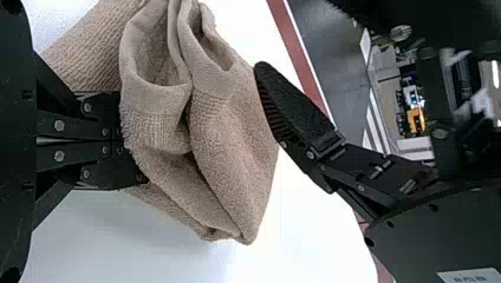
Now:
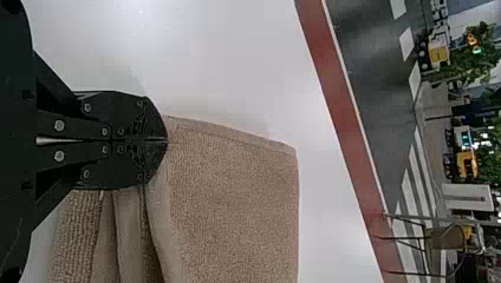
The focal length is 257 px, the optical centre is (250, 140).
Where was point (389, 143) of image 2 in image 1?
[347, 106]
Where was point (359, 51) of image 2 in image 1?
[311, 17]
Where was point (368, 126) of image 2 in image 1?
[326, 91]
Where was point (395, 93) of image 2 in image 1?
[348, 59]
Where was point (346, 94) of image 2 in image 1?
[302, 60]
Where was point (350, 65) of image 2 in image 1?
[303, 31]
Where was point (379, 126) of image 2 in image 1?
[337, 91]
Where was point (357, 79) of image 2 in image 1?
[311, 45]
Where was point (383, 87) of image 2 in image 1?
[337, 53]
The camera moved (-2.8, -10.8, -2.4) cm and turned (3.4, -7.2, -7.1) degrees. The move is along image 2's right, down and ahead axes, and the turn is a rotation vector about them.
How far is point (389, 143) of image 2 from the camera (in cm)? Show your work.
In image 1: (347, 106)
Lens distortion: small
With the camera's turn undone = (347, 106) rotated by (-3.4, 7.2, 7.1) degrees = (388, 135)
Disparity in y = 135 - 143 = -8 px, too small to triangulate
Depth by eye ≈ 354.5 cm
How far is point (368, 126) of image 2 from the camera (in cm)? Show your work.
In image 1: (326, 91)
Lens distortion: small
With the camera's turn undone = (326, 91) rotated by (-3.4, 7.2, 7.1) degrees = (367, 117)
Disparity in y = 117 - 126 = -9 px, too small to triangulate
Depth by eye ≈ 298.2 cm
